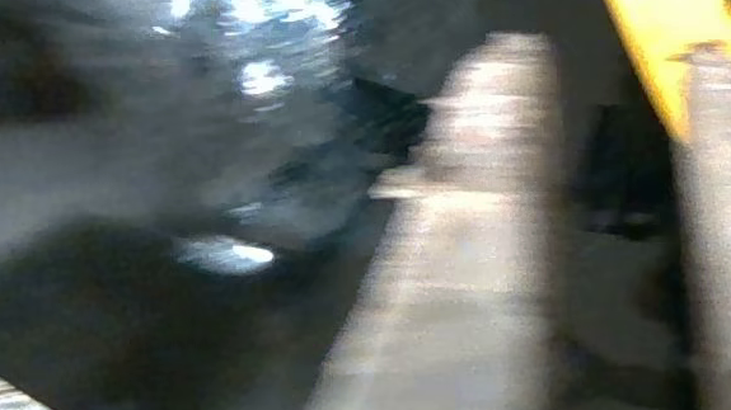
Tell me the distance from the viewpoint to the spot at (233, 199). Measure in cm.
27.6 cm
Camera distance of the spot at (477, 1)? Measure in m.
0.232 m
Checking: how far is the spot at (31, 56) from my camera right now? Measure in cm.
30.0 cm
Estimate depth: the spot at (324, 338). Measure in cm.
26.9 cm
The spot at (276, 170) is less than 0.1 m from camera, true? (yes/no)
no
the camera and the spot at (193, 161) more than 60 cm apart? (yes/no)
no
